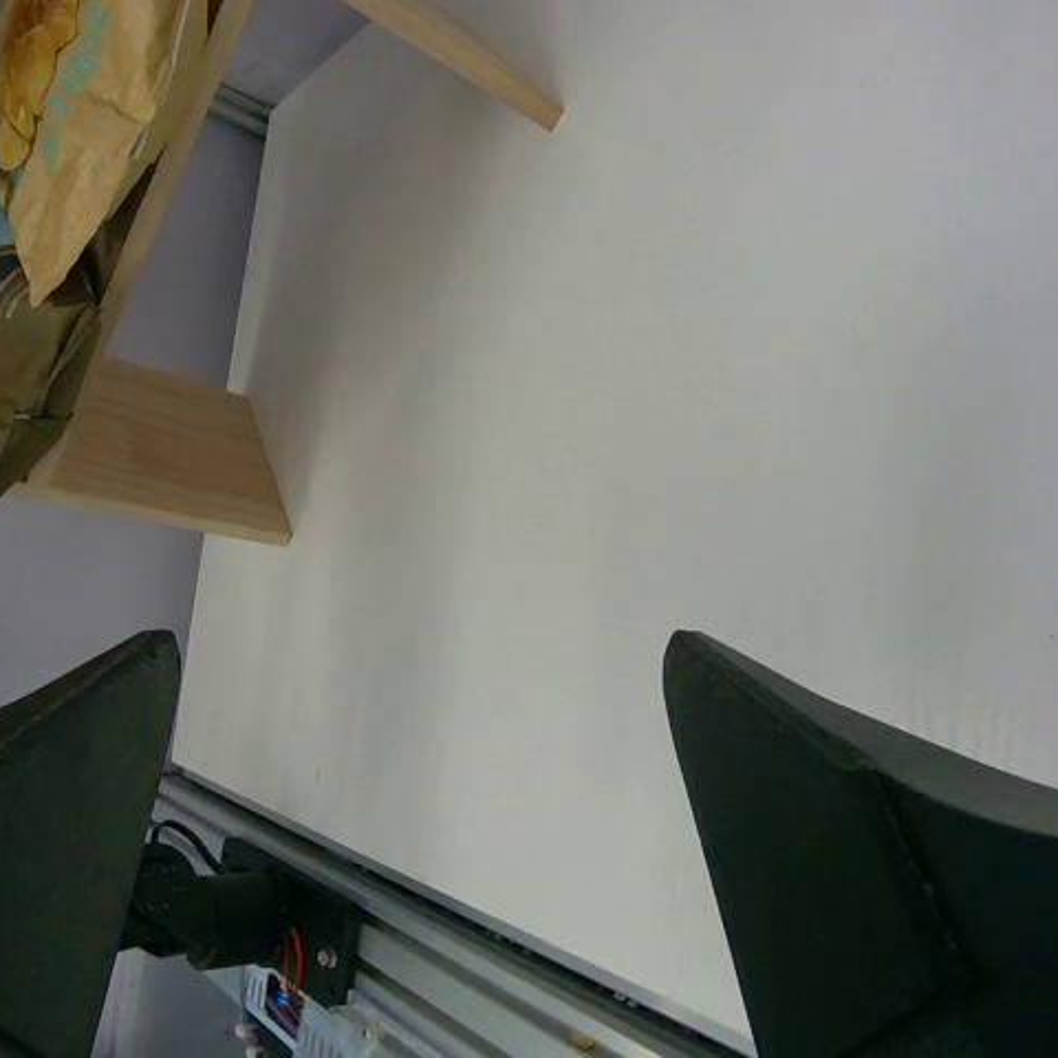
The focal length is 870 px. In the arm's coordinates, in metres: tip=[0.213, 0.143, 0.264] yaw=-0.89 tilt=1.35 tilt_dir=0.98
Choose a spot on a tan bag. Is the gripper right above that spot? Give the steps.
Tan bag: pixel (69, 76)
Spot straight below the gripper: (1006, 736)
Offset right in the image ≈ -0.259 m
Offset up in the image ≈ 0.337 m
Image right, in the arm's axes = (cos(yaw), sin(yaw)) = (cos(-0.89), sin(-0.89)) = (0.629, -0.777)
Image up, in the arm's axes = (-sin(yaw), cos(yaw)) = (0.777, 0.629)
Move = offset right · image right + offset up · image up = -0.259 · (0.629, -0.777) + 0.337 · (0.777, 0.629) = (0.099, 0.413) m
Target = tip + move = (0.213, 0.143) + (0.099, 0.413) = (0.312, 0.556) m
Distance to move = √(0.099² + 0.413²) = 0.425 m
Lined up (within 0.02 m)? 0.425 ≥ 0.02, so no
